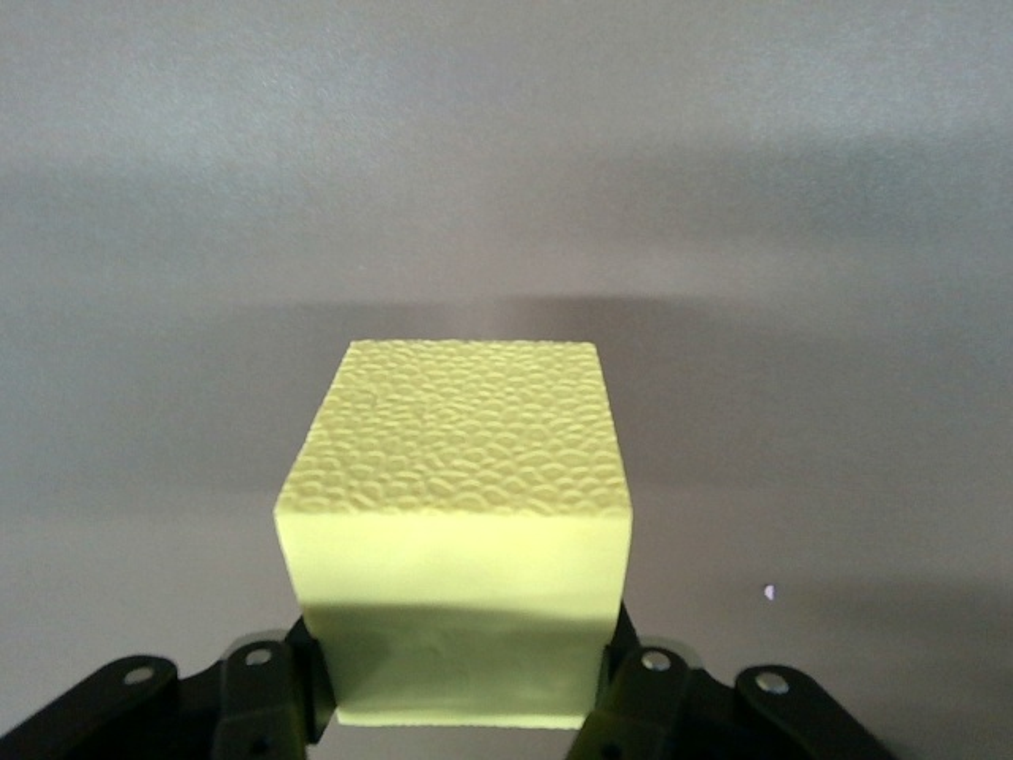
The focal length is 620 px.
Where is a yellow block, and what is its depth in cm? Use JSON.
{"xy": [451, 513], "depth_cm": 10.2}
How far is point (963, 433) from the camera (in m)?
0.244
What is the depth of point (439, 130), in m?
0.213
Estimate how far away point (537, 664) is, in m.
0.121
